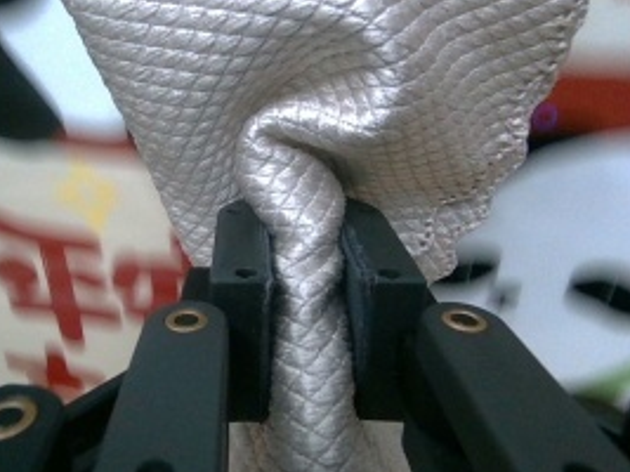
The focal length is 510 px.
In this image, the depth of the surface at 345,10 is roughly 8 centimeters.
The distance from the surface at 41,119 to the surface at 345,10 is 9 centimeters.
In the comparison between the surface at 20,459 and the surface at 41,119, the closer to the camera is the surface at 20,459.
The estimated distance from the surface at 20,459 to the surface at 43,291 is 13 centimeters.
The surface at 48,22 sits 11 centimeters from the camera.
Along the camera's viewing axis, the surface at 265,395 is 8 centimeters out.
Depth-wise, of the surface at 43,291 and the surface at 456,173, the nearer is the surface at 456,173.
